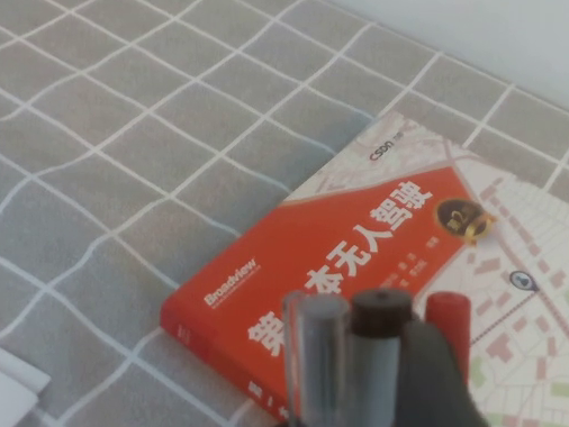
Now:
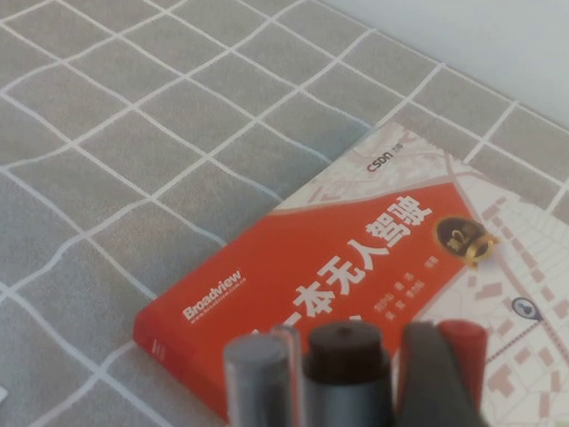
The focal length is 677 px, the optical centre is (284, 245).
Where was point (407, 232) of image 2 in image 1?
[409, 215]
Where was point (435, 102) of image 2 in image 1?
[435, 90]
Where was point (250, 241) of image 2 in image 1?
[262, 231]
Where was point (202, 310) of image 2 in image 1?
[222, 296]
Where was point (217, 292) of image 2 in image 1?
[234, 279]
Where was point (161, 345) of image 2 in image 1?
[186, 330]
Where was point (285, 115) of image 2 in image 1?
[291, 110]
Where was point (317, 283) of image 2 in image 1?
[326, 267]
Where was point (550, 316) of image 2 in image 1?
[546, 286]
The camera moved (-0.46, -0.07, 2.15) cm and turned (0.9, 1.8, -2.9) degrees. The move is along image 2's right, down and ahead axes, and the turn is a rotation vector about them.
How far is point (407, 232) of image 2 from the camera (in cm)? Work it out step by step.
In image 1: (409, 215)
Lens distortion: small
Without the rotation = (409, 215) rotated by (-0.9, -1.8, 2.9) degrees = (388, 232)
Parallax in x = 388 - 407 = -19 px
Pixels from centre = 388 - 284 = 104 px
Depth = (focal length × move right - pixels from centre × move ahead) / parallax = (677 × (-0.46) - 104 × 2.15) / (-19) = (-311.42 - 223.6) / (-19) = -535.02 / (-19) = 28.2 cm
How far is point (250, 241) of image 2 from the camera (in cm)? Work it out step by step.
In image 1: (262, 231)
Lens distortion: small
Without the rotation = (262, 231) rotated by (-0.9, -1.8, 2.9) degrees = (241, 240)
Parallax in x = 241 - 250 = -9 px, too small to triangulate
Depth by eye ≈ 26.4 cm
